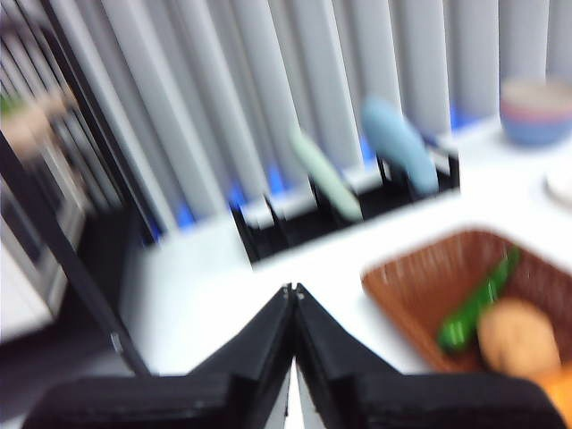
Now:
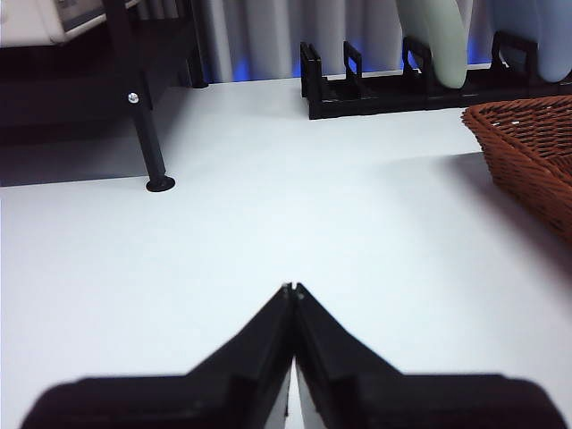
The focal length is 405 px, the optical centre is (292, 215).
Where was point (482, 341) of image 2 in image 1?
out of view
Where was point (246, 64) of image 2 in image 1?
[186, 209]
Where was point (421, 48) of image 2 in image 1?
[323, 194]
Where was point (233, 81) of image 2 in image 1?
[179, 229]
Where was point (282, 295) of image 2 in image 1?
on the gripper
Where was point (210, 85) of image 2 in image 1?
[161, 244]
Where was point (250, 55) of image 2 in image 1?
[188, 203]
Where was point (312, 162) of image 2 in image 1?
hidden
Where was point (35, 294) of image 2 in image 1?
out of view
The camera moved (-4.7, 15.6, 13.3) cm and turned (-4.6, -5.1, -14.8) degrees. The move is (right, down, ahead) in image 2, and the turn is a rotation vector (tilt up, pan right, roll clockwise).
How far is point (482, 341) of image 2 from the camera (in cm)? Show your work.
Match in image 1: out of view, so can't triangulate
Depth by eye ≈ 24.2 cm
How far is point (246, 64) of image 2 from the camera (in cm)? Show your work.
Match in image 1: (186, 209)
Lens distortion: small
With the camera's turn undone = (186, 209) rotated by (4.6, 5.1, 14.8) degrees = (232, 155)
Shift in y = 155 - 64 = 91 px
Pixels from centre = 155 - 215 = -60 px
Depth = (focal length * move down - pixels from centre * move ahead) / shift = (405 * 15.6 - (-60) * 13.3) / 91 = (6318 - (-798)) / 91 = 7116 / 91 = 78.2 cm
